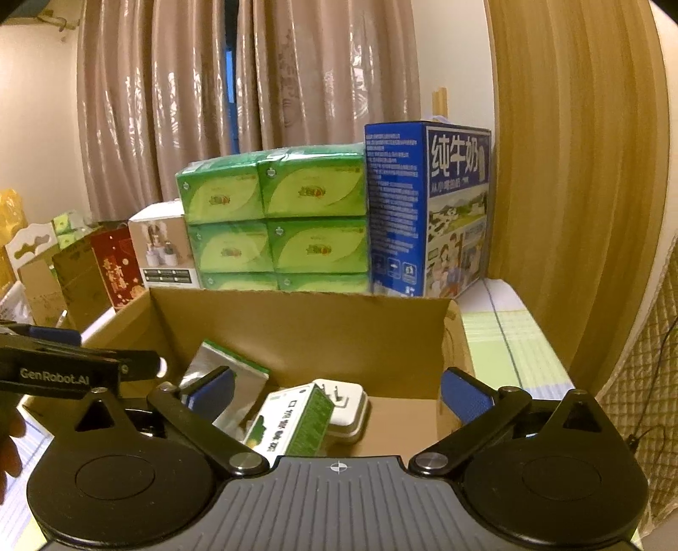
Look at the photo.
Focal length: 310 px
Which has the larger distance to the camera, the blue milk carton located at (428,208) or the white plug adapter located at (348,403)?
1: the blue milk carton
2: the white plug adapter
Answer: 1
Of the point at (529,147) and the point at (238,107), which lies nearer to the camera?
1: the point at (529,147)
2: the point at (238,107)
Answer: 1
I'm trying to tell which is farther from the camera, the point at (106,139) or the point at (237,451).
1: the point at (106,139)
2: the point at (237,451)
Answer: 1
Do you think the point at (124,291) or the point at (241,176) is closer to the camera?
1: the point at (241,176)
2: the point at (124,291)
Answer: 1
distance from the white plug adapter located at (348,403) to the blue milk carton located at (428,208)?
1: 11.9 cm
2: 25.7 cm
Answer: 2
